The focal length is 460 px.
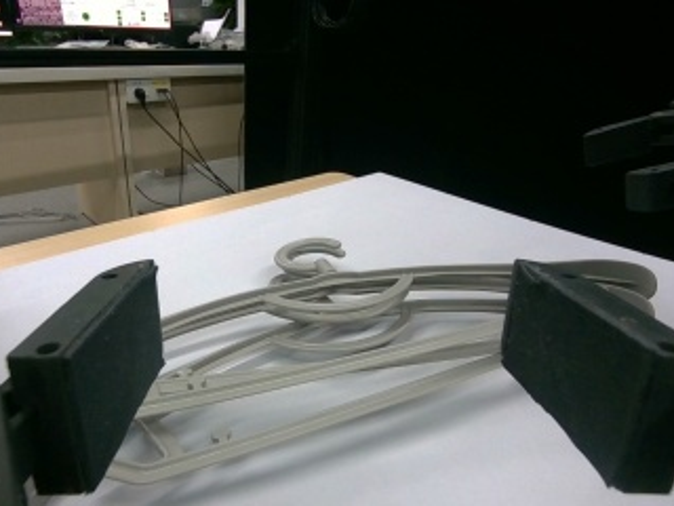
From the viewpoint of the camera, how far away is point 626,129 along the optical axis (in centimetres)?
31.9

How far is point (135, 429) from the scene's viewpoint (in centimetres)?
24.9

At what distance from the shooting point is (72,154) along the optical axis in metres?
1.431

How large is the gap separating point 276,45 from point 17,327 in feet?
3.974

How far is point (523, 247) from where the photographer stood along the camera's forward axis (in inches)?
20.89

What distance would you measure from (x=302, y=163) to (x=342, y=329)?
1149 millimetres

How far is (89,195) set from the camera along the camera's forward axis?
179.7 cm

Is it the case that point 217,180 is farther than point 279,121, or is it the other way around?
point 217,180

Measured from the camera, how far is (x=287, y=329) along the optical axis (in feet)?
1.096

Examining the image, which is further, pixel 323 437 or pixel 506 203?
pixel 506 203

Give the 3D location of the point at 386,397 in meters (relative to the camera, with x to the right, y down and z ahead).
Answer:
(0.029, 0.085, 0.272)

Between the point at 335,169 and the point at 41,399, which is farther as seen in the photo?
the point at 335,169

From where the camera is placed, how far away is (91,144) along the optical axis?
1.457 m

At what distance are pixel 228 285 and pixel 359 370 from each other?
0.533 ft

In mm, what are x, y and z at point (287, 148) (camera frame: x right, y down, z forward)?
(-162, -336, 1470)

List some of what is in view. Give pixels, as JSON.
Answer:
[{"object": "hangers", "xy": [346, 317]}]

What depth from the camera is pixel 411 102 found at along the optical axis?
1.171m

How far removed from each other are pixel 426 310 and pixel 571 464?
0.478 feet
